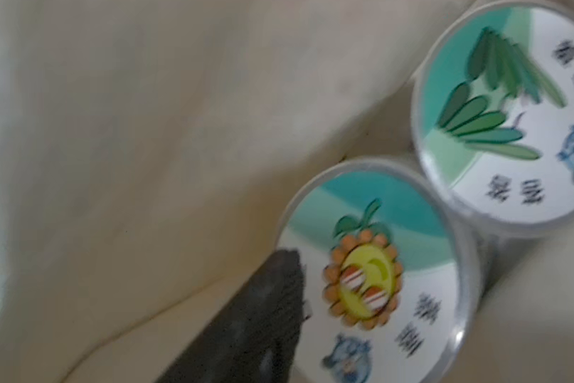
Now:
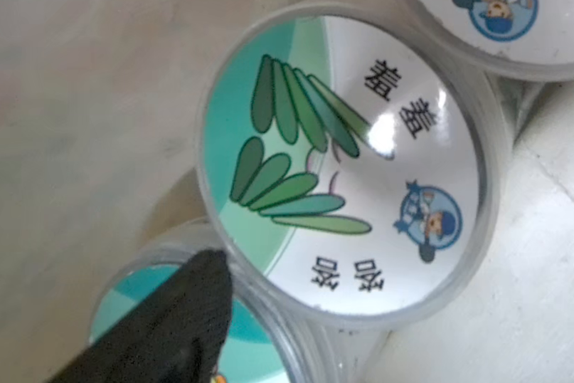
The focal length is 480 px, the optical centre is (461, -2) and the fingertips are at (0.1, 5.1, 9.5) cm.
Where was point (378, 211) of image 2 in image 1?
[547, 144]
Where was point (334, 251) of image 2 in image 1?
[509, 171]
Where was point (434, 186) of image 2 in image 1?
out of view
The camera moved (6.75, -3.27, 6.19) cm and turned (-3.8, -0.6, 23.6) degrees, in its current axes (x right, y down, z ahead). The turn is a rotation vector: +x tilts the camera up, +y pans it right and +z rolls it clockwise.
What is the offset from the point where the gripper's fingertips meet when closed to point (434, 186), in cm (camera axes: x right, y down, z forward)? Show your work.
Same point in image 1: out of view, so can't triangulate
Estimated depth ≈ 11.8 cm
Right of the camera ≈ -0.7 cm
Down from the camera ≈ 4.3 cm
From the fingertips = (right, down, depth) - fingertips = (-0.7, 4.3, 11.8) - (0.1, 5.1, 9.5) = (-0.8, -0.8, 2.3) cm
Would the fingertips close on that exact spot? no
